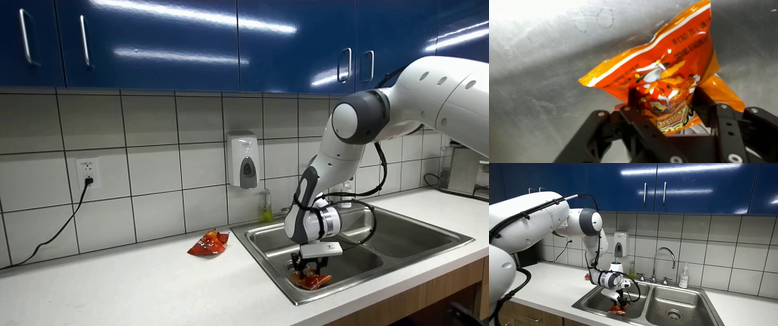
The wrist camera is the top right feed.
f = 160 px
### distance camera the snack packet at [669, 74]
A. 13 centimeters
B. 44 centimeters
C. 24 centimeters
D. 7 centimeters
A. 13 centimeters

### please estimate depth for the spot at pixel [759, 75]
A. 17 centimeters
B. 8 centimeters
A. 17 centimeters

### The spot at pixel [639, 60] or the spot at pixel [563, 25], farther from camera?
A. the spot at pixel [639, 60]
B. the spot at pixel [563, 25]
B. the spot at pixel [563, 25]

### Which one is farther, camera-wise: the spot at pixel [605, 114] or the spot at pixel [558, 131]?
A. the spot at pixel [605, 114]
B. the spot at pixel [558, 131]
B. the spot at pixel [558, 131]

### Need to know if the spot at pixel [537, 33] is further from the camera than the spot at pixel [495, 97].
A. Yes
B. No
B. No

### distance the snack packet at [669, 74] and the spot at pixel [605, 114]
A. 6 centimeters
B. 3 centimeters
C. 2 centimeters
A. 6 centimeters

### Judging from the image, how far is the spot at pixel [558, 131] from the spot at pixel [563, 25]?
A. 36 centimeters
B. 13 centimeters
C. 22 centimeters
B. 13 centimeters

